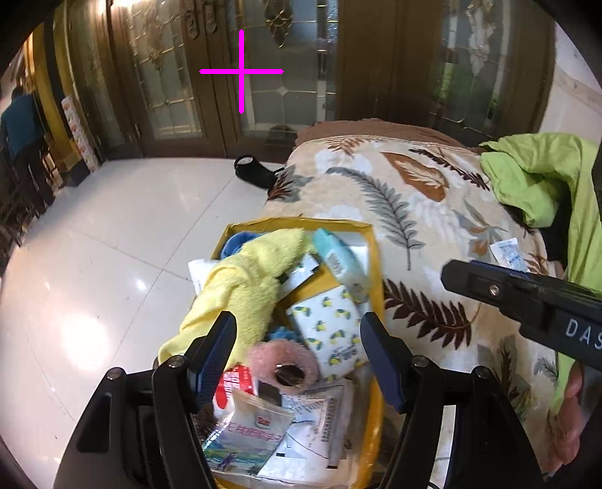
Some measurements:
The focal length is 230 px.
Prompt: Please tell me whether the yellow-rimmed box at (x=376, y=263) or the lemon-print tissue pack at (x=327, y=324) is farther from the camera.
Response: the yellow-rimmed box

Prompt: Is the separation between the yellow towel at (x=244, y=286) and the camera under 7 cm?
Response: no

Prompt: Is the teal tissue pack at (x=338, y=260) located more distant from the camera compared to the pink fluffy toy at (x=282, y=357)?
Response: yes

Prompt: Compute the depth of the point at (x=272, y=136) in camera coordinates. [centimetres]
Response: 110.9 cm

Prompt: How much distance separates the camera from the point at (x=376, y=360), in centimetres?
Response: 8.5 cm

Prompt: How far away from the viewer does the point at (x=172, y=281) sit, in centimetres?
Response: 75.9 cm

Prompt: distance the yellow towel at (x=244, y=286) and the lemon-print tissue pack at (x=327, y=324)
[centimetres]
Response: 7.3 cm

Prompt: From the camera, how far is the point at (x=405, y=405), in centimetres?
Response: 5.6 cm

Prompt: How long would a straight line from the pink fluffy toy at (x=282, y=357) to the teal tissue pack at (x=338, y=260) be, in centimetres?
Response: 10.2 cm

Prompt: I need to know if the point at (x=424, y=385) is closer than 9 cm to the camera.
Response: yes

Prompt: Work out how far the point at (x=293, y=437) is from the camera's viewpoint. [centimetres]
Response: 15.4 cm

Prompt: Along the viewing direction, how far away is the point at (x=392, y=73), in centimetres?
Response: 66.4 cm

